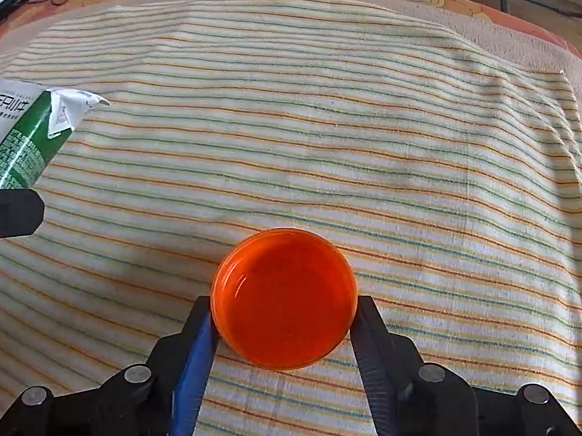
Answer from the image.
Looking at the picture, what's the actual width of the orange lid? (Unit: centimetres) A rough figure will do. Return JSON. -> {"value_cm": 5}
which is deeper the striped blanket at 352,122 or the orange lid
Return JSON. -> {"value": "striped blanket"}
